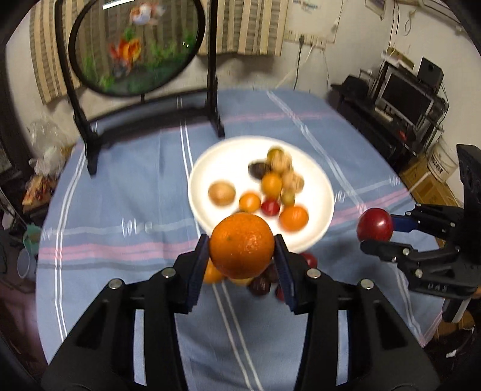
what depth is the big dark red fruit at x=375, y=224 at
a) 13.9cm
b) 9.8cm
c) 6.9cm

a)

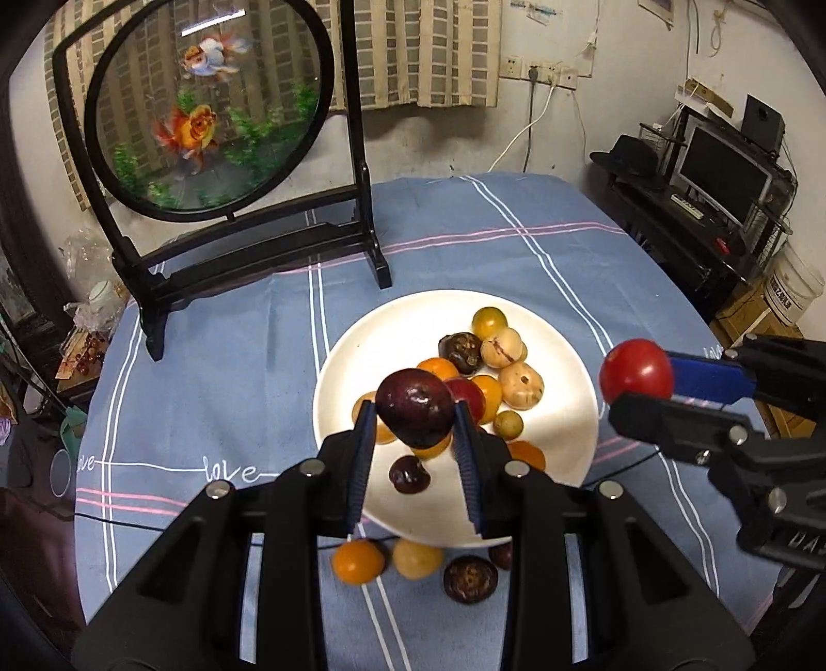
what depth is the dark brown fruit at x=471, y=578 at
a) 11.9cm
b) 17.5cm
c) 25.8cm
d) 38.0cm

b)

